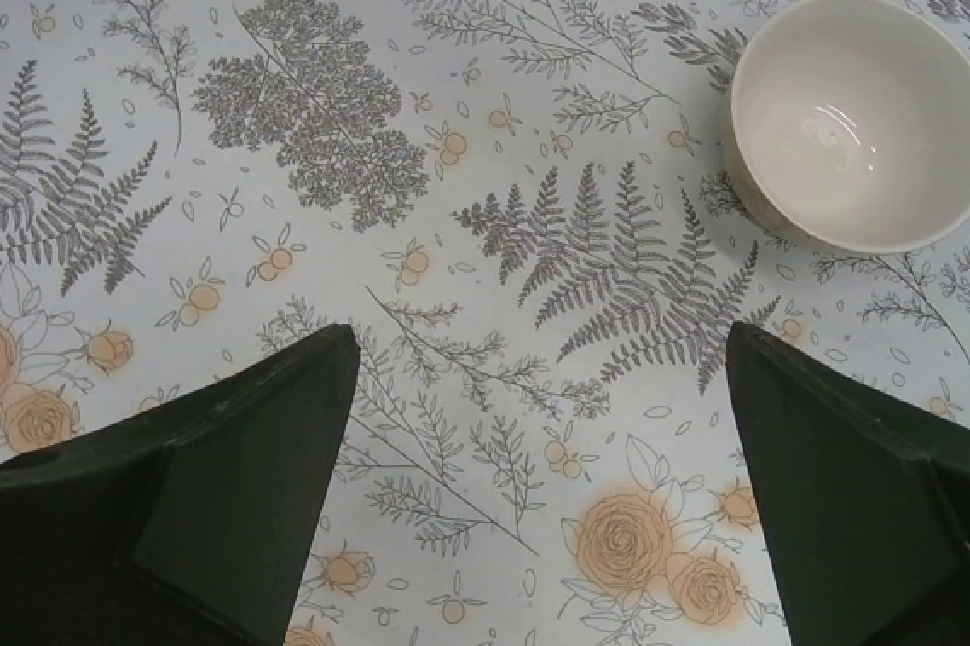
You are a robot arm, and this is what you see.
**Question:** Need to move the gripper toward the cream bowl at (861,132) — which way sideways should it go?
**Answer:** right

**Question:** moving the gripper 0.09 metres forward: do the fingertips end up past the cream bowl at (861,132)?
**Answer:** nope

